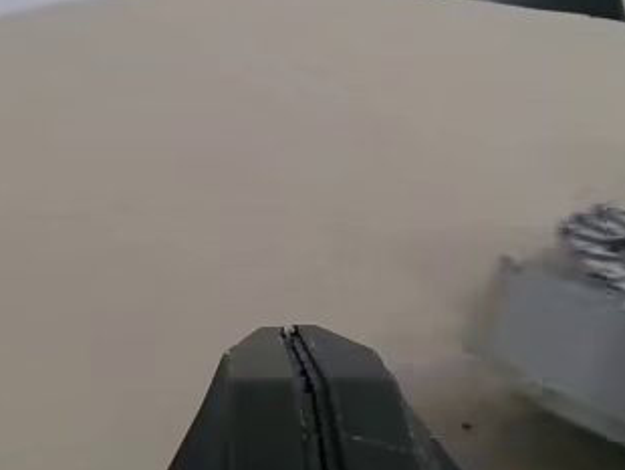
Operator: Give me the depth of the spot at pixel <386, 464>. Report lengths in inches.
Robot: 2.6 in from the camera.
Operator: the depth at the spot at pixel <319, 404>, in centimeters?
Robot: Looks like 7.3 cm.
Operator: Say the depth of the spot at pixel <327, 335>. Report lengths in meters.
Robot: The spot at pixel <327, 335> sits about 0.088 m away.
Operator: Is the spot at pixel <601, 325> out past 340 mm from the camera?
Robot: no
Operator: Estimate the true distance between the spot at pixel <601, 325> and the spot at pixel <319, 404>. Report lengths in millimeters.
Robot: It's about 110 mm.
